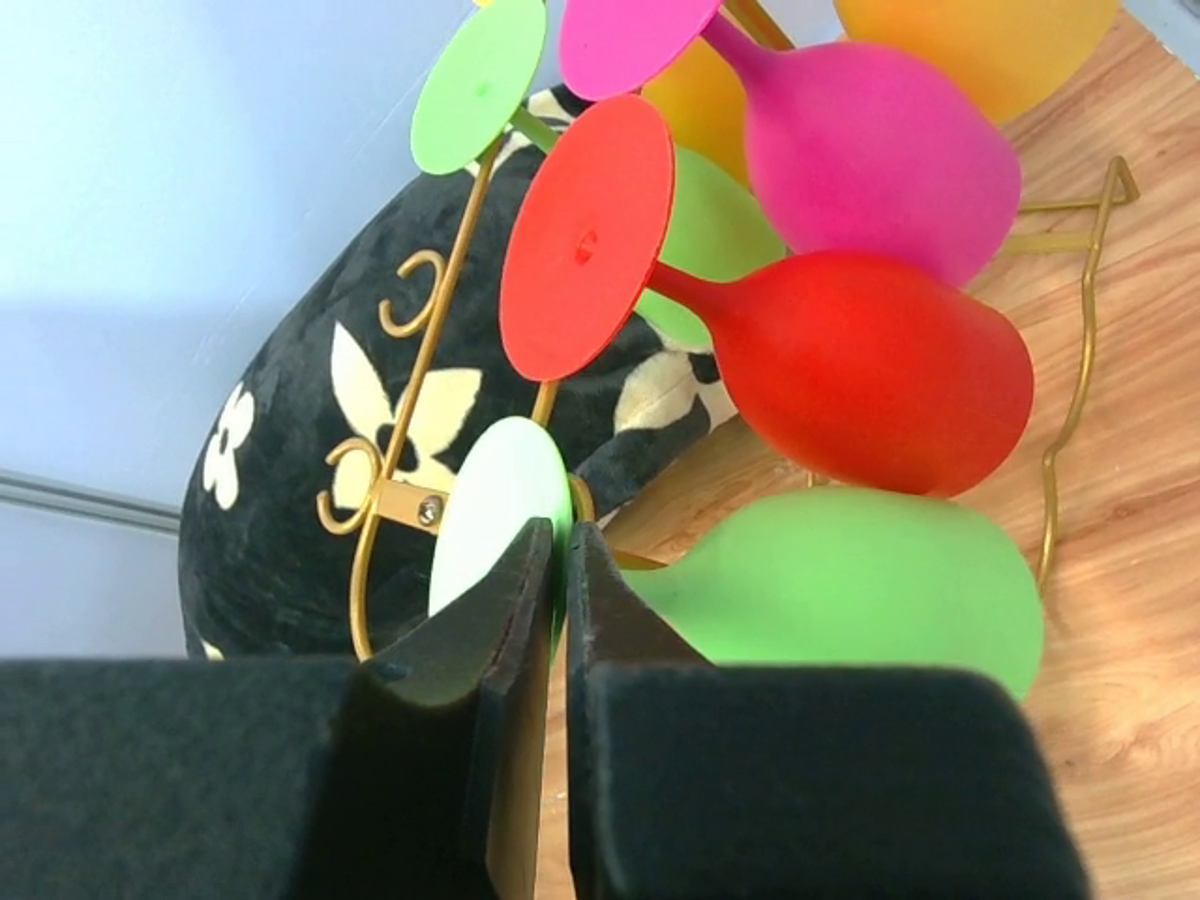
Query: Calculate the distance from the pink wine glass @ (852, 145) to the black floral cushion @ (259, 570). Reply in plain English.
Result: Straight-line distance, the pink wine glass @ (852, 145) to the black floral cushion @ (259, 570): 536 mm.
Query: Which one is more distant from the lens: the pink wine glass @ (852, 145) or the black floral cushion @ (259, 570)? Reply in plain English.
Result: Of the pink wine glass @ (852, 145) and the black floral cushion @ (259, 570), the camera is farther from the black floral cushion.
